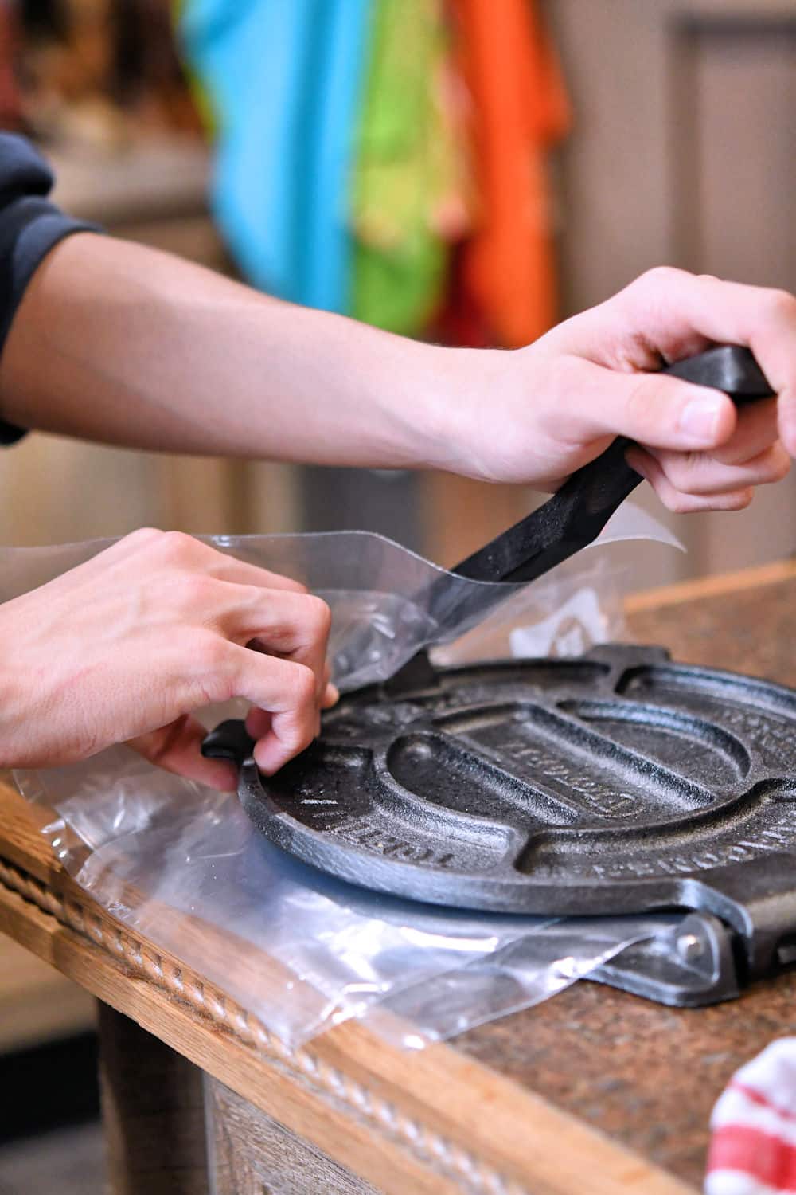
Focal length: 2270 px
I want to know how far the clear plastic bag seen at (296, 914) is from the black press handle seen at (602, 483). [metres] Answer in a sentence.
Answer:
The vector from the clear plastic bag seen at (296, 914) to the black press handle seen at (602, 483) has a length of 0.198 m.
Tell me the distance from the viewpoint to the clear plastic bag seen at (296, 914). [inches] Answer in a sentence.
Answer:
The camera is separated from the clear plastic bag seen at (296, 914) by 28.4 in.
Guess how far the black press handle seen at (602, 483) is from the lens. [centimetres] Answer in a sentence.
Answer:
Seen from the camera, the black press handle seen at (602, 483) lies at a depth of 81.1 cm.
